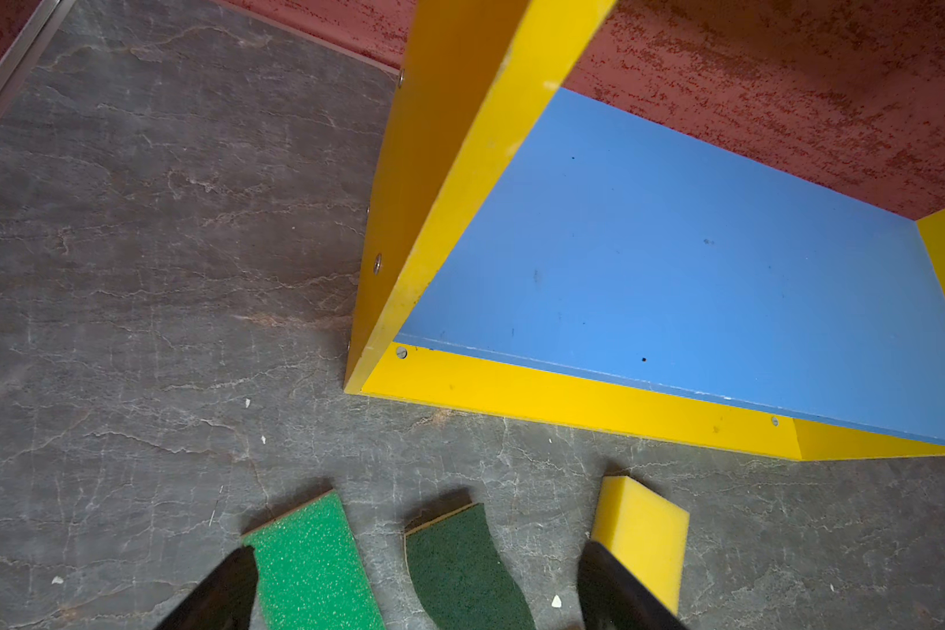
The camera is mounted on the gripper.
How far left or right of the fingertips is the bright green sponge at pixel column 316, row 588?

left: 6.6 cm

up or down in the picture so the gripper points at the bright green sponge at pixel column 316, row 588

down

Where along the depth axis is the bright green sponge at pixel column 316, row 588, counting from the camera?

~25.8 cm

